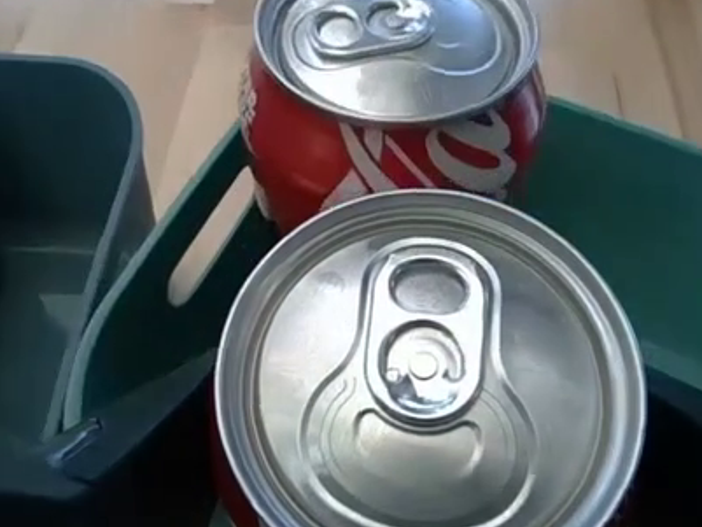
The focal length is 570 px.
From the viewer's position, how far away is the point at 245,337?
0.078 metres

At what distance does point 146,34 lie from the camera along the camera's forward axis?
286 millimetres

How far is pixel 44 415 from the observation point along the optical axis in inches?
7.31

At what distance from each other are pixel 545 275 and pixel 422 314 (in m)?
0.019

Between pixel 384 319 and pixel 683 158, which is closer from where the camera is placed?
pixel 384 319

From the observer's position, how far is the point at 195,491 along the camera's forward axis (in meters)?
0.083

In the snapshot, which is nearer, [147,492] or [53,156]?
[147,492]

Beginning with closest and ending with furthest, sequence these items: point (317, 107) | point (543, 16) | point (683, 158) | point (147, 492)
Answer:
point (147, 492) → point (317, 107) → point (683, 158) → point (543, 16)

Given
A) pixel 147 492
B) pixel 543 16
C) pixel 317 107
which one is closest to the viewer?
pixel 147 492

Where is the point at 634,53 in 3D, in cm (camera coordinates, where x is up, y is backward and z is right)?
(10.6, -29.1, 14.3)

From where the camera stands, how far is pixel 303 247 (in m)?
0.082

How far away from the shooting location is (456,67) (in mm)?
104

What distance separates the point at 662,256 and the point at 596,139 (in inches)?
1.95

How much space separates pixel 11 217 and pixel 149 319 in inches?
4.66

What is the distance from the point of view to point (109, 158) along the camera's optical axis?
0.185 m

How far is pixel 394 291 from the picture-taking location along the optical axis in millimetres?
79

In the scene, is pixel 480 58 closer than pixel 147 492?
No

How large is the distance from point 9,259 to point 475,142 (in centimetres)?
19.0

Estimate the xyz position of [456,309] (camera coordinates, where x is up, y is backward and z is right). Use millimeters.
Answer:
(-6, -77, 14)

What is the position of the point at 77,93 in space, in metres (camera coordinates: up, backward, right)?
(0.050, -0.166, -0.081)

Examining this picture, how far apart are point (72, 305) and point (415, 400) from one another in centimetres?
17.5

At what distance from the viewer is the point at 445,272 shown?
80 millimetres

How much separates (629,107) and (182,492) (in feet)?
0.885
